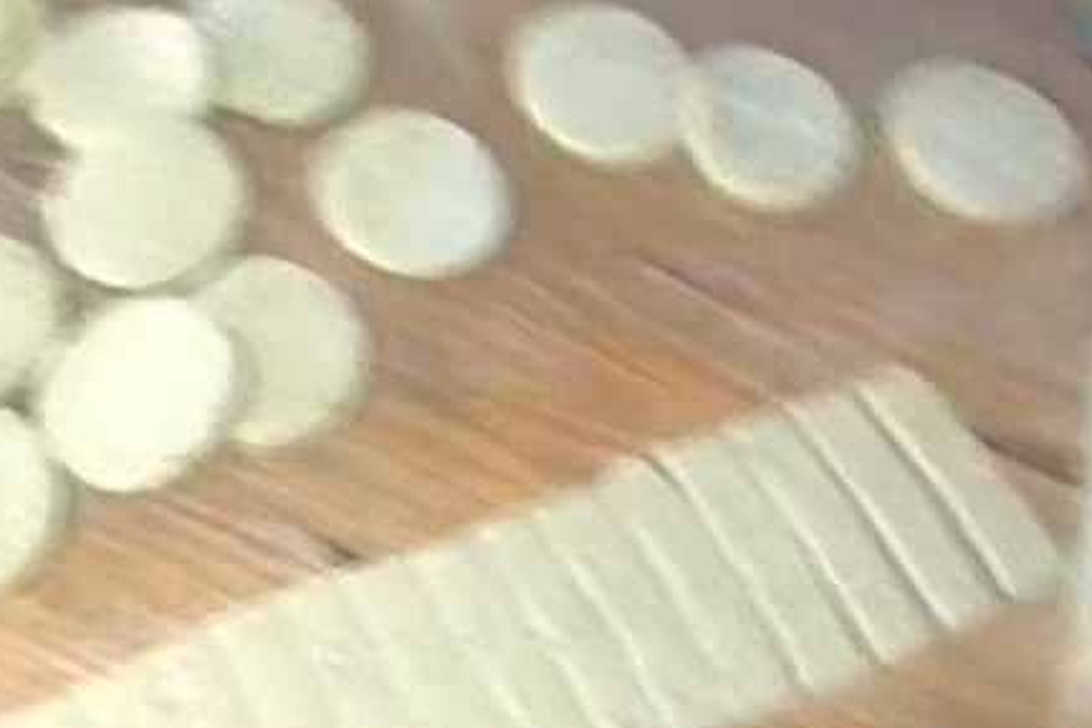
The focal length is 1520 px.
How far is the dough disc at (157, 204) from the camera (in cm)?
61.5
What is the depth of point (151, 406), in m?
0.565
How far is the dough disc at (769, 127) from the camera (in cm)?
64.3
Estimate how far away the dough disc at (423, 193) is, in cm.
62.0
